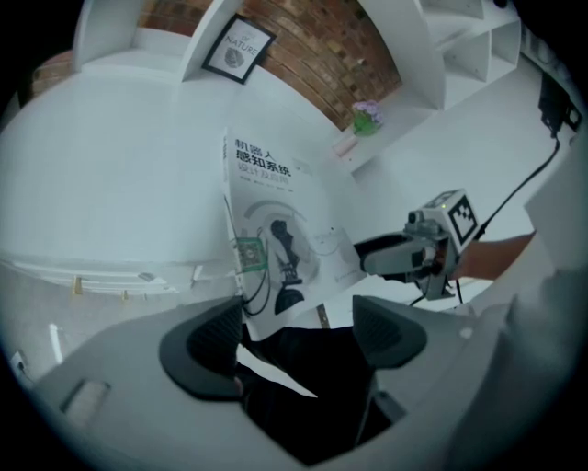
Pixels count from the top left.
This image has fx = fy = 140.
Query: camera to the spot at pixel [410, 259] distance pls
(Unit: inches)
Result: 5.5
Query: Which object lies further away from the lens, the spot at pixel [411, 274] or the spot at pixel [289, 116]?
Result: spot at pixel [289, 116]
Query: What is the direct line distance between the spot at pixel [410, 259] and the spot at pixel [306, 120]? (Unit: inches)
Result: 26.2
